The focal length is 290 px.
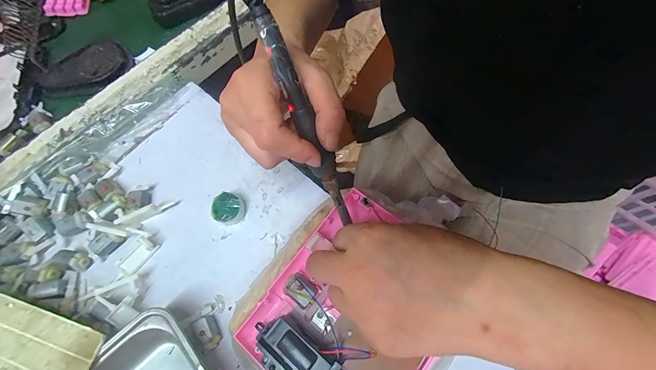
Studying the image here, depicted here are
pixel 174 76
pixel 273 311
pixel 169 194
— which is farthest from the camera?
pixel 174 76

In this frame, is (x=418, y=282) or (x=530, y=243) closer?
(x=418, y=282)

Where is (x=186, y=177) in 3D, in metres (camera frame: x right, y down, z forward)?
(-0.164, -0.009, 0.331)

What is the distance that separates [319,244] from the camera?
0.258m

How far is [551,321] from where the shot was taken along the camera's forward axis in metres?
0.139

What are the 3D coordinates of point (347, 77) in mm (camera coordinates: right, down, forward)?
(38, -206, 550)

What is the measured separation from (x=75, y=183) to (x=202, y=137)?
0.476ft

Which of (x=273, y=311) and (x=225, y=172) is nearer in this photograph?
(x=273, y=311)

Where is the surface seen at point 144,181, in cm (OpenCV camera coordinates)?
(-21.3, -0.5, 33.0)

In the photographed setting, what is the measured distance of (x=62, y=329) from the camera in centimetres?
23.7

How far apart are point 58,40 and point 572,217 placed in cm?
74.7

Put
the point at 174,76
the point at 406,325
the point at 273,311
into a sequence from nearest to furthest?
the point at 406,325, the point at 273,311, the point at 174,76

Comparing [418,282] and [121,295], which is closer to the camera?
[418,282]

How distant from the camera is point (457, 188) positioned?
38.4 cm

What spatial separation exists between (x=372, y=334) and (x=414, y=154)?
28.5 centimetres

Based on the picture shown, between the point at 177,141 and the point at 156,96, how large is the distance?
6.6 centimetres

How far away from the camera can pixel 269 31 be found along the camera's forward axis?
0.178 meters

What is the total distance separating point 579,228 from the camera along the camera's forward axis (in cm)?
35.5

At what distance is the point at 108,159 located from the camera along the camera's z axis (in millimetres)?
341

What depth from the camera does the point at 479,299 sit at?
0.486ft

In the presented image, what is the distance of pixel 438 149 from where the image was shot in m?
0.375

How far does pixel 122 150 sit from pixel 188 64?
144mm

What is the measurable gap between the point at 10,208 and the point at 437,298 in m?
0.422
